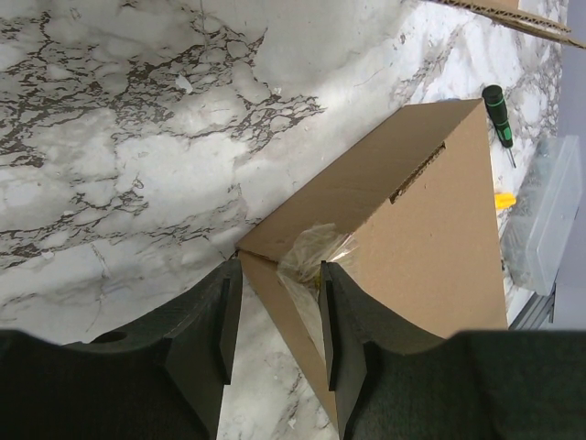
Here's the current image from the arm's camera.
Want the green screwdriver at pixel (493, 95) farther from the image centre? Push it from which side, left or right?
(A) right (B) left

(B)

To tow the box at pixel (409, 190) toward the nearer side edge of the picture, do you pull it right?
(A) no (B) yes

(B)

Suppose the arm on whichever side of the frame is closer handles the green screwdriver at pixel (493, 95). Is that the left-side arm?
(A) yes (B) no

(B)

